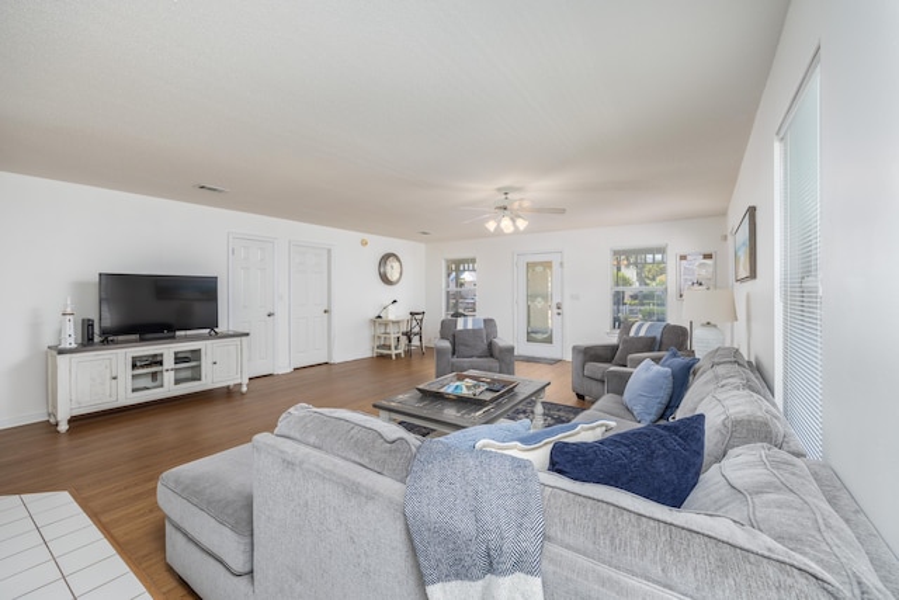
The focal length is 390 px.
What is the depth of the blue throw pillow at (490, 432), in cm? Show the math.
Edge pixels: (442, 442), (531, 424)
Real span ≈ 28.0 cm
Span in the image = √((531 − 442)² + (442 − 424)²) = 91 px
Depth = focal length × real span / span in the image = 390 × 28.0 / 91 = 120.0 cm
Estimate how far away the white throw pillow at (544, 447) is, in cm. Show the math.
Edge pixels: (476, 449), (615, 422)
Real span ≈ 38.2 cm
Span in the image = √((615 − 476)² + (449 − 422)²) = 142 px
Depth = focal length × real span / span in the image = 390 × 38.2 / 142 = 104.9 cm
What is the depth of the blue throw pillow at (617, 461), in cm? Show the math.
Edge pixels: (549, 470), (705, 438)
Real span ≈ 38.3 cm
Span in the image = √((705 − 549)² + (470 − 438)²) = 159 px
Depth = focal length × real span / span in the image = 390 × 38.3 / 159 = 93.9 cm
